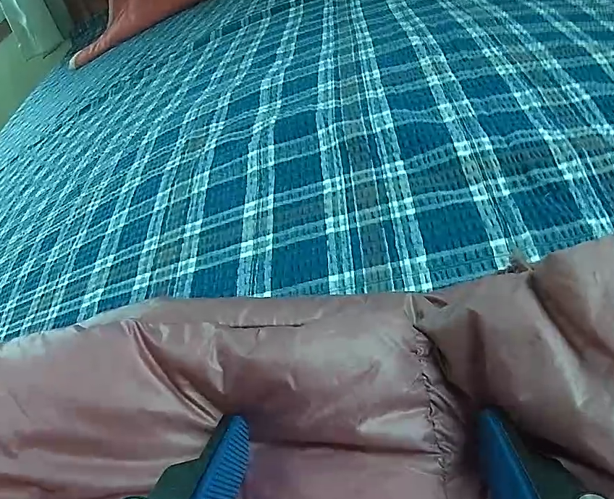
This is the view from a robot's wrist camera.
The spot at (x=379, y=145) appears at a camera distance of 19.7 centimetres.
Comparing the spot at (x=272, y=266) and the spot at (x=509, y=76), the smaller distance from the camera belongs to the spot at (x=272, y=266).
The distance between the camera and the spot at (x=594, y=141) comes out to 15.1 centimetres.
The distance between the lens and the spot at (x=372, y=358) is 11.1 centimetres.
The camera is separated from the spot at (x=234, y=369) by 11.8 centimetres.
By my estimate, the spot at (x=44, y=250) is 28.0 centimetres from the camera.
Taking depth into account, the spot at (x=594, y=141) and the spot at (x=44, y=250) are 33.4 centimetres apart.
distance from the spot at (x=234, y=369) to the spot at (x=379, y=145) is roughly 12.4 centimetres
